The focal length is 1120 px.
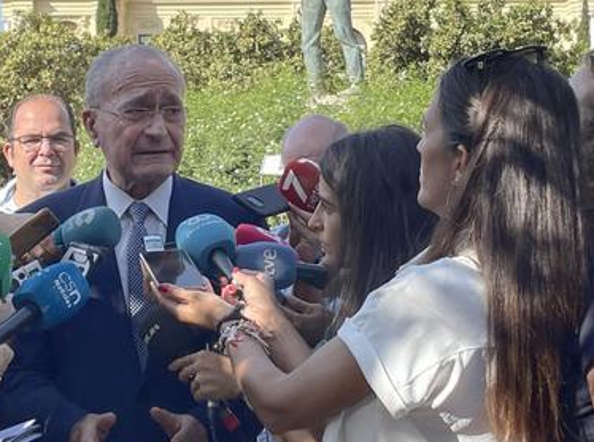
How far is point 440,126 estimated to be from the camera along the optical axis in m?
2.32

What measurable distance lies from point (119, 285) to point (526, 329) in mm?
1651

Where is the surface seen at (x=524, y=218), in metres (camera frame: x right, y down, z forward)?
(0.43, 0.00, 2.12)

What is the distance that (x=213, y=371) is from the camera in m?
2.74

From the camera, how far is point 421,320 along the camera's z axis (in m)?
2.12

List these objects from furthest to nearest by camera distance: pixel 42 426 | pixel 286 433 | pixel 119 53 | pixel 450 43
pixel 450 43, pixel 119 53, pixel 42 426, pixel 286 433

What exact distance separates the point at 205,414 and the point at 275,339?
2.51 feet

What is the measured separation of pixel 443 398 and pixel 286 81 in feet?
50.9

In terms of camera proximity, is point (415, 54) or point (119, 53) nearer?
point (119, 53)

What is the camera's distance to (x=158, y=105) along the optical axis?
3.61 m

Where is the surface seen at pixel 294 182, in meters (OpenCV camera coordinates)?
(-0.01, -0.13, 3.86)

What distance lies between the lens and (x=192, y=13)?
75407mm

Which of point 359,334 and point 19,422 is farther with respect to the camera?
point 19,422

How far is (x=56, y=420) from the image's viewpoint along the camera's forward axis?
3085 mm

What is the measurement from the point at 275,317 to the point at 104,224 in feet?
2.22

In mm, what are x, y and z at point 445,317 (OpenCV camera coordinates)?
(281, 182, 2120)

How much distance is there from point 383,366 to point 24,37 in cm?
4355

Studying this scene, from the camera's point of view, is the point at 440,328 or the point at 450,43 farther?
the point at 450,43

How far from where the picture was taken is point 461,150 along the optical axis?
2274 mm

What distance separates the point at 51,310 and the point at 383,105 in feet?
36.4

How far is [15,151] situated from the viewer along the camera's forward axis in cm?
599

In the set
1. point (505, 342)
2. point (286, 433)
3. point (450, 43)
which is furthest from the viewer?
point (450, 43)

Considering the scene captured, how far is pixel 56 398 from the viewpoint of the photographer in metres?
3.15
